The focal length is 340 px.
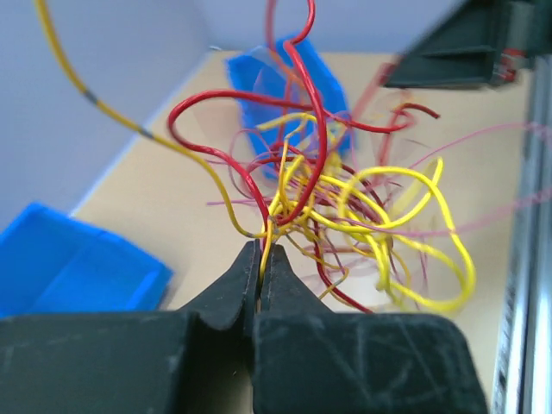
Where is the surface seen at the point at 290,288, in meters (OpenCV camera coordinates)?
(0.003, 0.021, 0.091)

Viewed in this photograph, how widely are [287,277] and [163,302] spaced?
43.0 cm

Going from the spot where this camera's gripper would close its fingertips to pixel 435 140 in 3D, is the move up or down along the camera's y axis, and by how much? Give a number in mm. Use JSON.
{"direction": "up", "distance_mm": 129}

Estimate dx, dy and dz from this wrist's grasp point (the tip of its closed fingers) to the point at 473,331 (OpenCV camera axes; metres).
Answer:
(0.218, 0.114, 0.215)

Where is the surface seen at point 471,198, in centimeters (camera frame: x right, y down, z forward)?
(26.3, -1.8, 45.6)

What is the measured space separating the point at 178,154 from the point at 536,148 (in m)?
0.596

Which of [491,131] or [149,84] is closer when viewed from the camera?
[491,131]

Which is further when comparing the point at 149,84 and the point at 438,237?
the point at 149,84

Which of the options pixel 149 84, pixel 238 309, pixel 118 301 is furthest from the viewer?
pixel 149 84

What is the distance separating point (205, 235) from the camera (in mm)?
535

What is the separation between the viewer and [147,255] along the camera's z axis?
17.44 inches

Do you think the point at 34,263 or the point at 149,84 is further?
the point at 149,84

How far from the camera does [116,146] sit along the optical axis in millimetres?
706

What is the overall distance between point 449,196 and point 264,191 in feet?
0.908

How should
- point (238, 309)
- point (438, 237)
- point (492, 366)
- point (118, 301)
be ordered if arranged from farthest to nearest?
point (118, 301) → point (438, 237) → point (492, 366) → point (238, 309)

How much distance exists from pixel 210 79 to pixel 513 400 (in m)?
0.794

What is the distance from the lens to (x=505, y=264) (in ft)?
1.301

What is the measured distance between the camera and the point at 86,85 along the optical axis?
0.621 metres

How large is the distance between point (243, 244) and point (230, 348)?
0.460 m

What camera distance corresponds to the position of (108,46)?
64.2cm

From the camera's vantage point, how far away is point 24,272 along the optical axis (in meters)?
0.503

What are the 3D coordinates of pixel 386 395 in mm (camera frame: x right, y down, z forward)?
(9, 16, 29)

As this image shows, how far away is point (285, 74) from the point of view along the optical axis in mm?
656

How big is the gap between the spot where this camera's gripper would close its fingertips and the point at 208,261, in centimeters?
37.2

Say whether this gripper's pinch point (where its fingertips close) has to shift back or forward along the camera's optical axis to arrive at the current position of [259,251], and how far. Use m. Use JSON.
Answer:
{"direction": "back", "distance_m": 0.022}

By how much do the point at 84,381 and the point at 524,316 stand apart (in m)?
0.448

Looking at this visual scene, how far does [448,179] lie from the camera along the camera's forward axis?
483 mm
